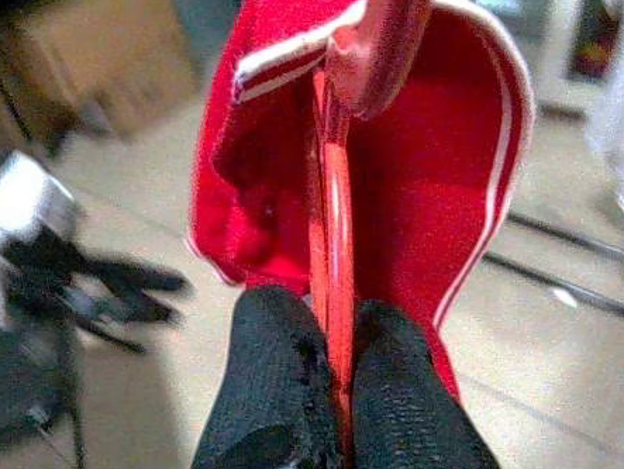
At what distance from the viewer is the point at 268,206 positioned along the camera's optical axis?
0.143 metres

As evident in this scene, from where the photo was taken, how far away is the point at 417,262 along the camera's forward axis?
0.138m

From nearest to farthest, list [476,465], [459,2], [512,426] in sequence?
[476,465]
[459,2]
[512,426]

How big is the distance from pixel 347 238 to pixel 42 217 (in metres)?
0.288

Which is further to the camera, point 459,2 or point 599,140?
point 599,140

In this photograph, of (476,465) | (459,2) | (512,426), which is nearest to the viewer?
(476,465)

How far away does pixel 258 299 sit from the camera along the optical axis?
0.082 m

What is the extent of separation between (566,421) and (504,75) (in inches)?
36.97

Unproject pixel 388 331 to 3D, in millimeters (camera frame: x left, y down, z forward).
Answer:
(-10, 13, 77)

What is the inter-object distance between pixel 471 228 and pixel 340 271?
0.199 feet

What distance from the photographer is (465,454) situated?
0.060 m

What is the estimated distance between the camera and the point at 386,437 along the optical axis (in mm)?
61

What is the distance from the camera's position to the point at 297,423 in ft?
0.199

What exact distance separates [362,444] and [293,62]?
2.33 inches

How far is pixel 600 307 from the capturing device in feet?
3.456

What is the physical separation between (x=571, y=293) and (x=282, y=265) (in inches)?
42.05

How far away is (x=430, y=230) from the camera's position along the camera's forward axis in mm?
135

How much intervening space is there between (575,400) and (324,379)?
993 mm

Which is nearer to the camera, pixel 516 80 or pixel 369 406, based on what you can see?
pixel 369 406

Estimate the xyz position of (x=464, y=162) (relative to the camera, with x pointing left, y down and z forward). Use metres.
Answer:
(-0.032, -0.015, 0.123)

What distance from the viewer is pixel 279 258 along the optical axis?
15.0cm

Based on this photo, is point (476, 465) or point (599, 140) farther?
point (599, 140)

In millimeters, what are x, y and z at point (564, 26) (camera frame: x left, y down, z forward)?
(-524, -434, 1243)
